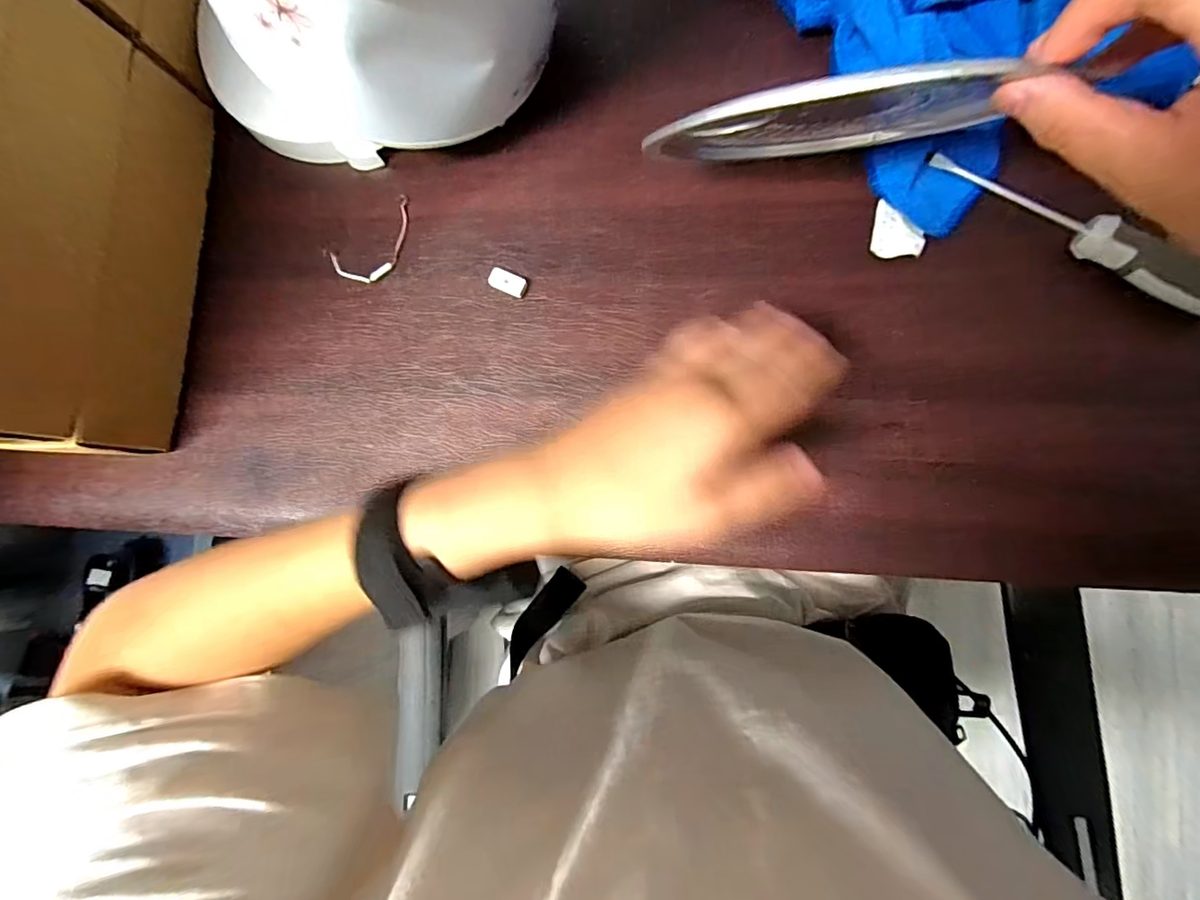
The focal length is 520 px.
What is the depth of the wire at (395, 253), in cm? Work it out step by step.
Opposite edges: (329, 261), (409, 202)
Actual span ≈ 7.3 cm
Span in the image = √((409 - 329)² + (261 - 202)²) = 99 px
Distance = focal length · actual span / span in the image = 520 · 7.3 / 99 = 38.3 cm
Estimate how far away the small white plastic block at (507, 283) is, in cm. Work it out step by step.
Opposite edges: (488, 274), (526, 291)
Actual span ≈ 2.9 cm
Span in the image = √((526 - 488)² + (291 - 274)²) = 42 px
Distance = focal length · actual span / span in the image = 520 · 2.9 / 42 = 35.9 cm
